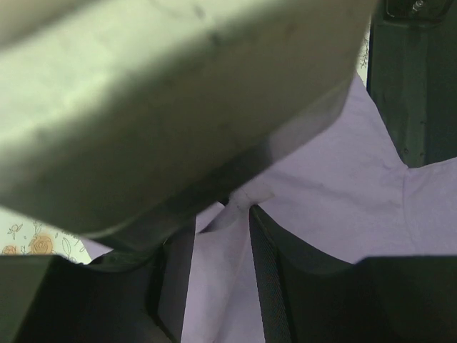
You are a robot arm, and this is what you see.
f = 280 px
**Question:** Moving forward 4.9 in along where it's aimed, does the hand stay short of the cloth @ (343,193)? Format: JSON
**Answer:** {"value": false}

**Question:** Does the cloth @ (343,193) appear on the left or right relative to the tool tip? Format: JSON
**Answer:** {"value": "right"}

